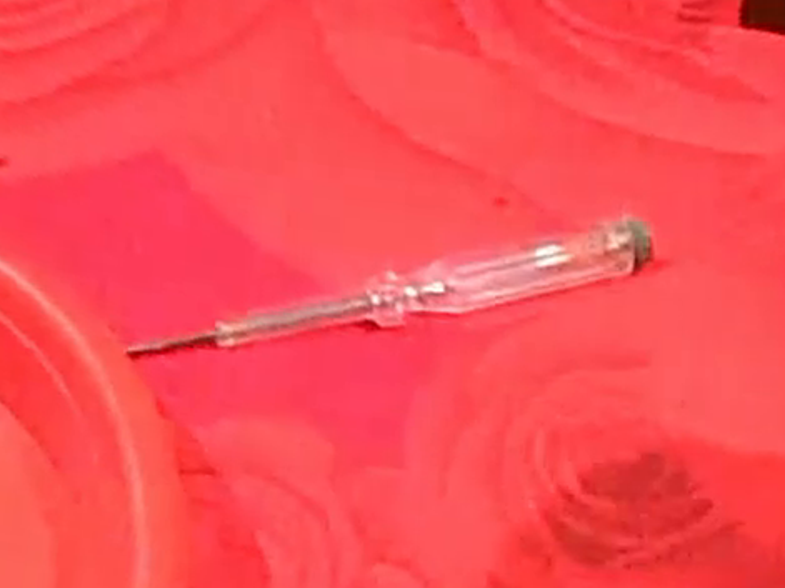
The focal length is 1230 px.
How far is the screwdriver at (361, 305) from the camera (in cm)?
30.3
